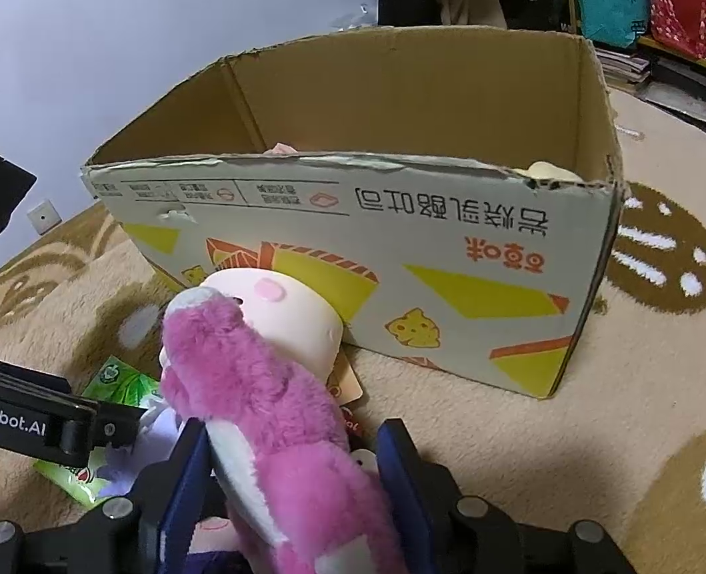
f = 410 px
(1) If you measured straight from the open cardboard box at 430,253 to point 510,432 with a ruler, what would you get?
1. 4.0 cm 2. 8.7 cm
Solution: 2.
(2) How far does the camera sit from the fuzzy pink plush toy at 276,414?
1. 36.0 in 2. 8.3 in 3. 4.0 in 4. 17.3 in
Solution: 3.
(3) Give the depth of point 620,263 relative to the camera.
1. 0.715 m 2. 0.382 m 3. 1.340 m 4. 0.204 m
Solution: 4.
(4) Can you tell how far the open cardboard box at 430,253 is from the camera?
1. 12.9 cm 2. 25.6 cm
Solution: 1.
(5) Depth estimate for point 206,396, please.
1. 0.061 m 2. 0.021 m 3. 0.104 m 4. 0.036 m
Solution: 3.
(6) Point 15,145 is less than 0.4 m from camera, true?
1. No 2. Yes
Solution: 1.
